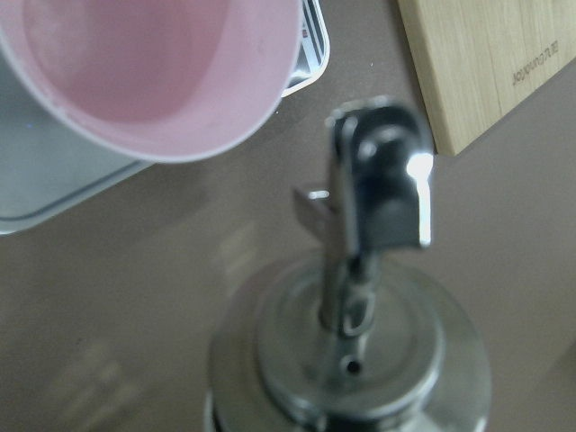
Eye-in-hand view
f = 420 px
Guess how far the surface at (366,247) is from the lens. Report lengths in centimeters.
10.3 cm

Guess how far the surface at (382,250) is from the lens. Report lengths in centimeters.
10.5 cm

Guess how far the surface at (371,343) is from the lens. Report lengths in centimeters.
13.0 cm

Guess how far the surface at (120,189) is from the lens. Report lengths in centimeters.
22.1 cm

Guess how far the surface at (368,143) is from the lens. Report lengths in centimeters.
9.8 cm

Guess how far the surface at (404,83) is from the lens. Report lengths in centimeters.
30.8 cm

